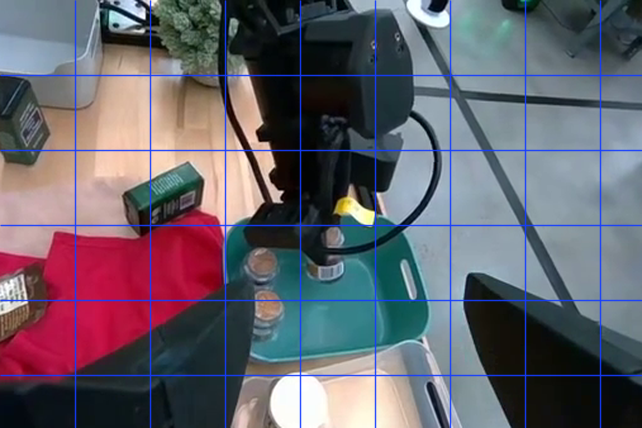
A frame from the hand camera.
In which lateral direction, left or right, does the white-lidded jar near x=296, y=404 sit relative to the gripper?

left

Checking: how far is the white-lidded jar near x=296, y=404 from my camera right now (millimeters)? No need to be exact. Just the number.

319

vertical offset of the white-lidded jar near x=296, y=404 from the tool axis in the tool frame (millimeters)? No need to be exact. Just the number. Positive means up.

-185

